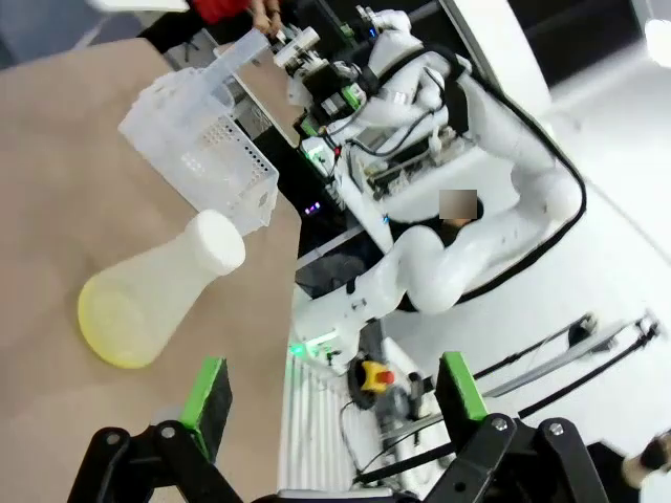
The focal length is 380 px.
Of the spot at (584, 267) and the spot at (245, 325), nearest the camera position is the spot at (245, 325).
Seen from the camera, the spot at (13, 244) lies further off than the spot at (201, 478) by about 0.184 m.
The camera depth at the spot at (633, 434) is 1.563 m.
The distance of the spot at (201, 478) from the spot at (169, 285) is about 0.223 m.
Of the spot at (169, 285) and the spot at (474, 347), the one nearer the lens is the spot at (169, 285).
